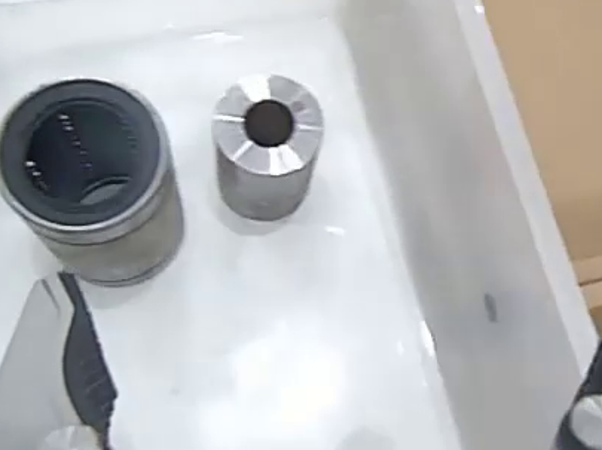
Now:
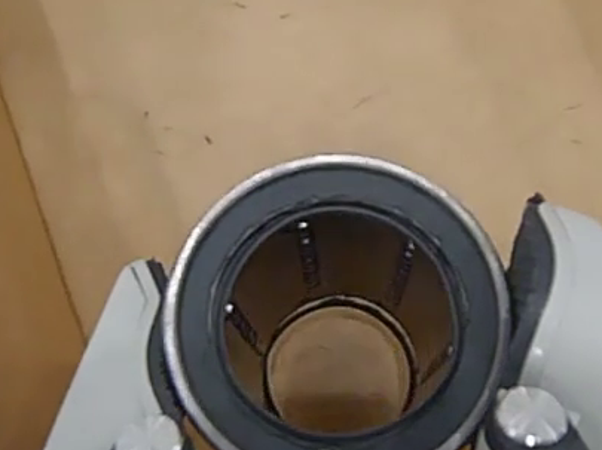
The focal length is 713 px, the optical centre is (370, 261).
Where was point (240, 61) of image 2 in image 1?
out of view
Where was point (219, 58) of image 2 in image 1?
out of view
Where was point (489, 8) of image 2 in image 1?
out of view
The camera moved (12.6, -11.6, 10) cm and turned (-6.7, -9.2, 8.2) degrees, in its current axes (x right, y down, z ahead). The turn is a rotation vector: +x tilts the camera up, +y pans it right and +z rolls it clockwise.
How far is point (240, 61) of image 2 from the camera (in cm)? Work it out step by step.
Match in image 1: out of view, so can't triangulate
Estimated depth ≈ 19.7 cm
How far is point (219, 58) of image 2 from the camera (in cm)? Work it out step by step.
Match in image 1: out of view, so can't triangulate
Estimated depth ≈ 19.7 cm
